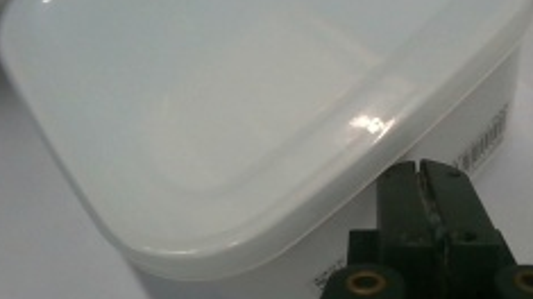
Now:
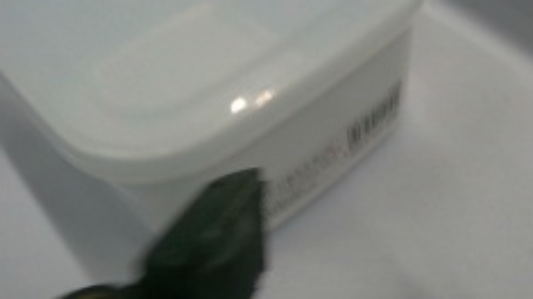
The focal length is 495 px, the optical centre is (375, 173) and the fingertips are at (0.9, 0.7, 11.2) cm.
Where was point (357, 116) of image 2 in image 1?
[462, 144]
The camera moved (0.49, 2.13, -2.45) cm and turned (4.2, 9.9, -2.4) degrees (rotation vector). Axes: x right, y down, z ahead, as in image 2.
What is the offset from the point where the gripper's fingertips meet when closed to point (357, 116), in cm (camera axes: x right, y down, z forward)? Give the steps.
In image 1: (462, 144)
Lens distortion: small
Corrected for the turn = (462, 144) rotated by (-4.2, -9.9, 2.4) degrees = (376, 182)
Shift in y = 182 − 116 = 66 px
Pixels from centre = 182 − 173 = 9 px
Depth = (focal length × move down − pixels from centre × move ahead) / shift = (495 × 2.13 − 9 × (-2.45)) / 66 = (1054.35 − (-22.05)) / 66 = 1076.4 / 66 = 16.3 cm
Right of the camera = (x − centre x) × depth / focal length = (357 − 375) × 16.3 / 495 = -0.6 cm
Down from the camera = (y − centre y) × depth / focal length = (116 − 173) × 16.3 / 495 = -1.9 cm
Offset = (right, down, depth) − fingertips = (-0.6, -1.9, 16.3) − (0.9, 0.7, 11.2) = (-1.5, -2.6, 5.1) cm
Would the fingertips close on that exact spot? no
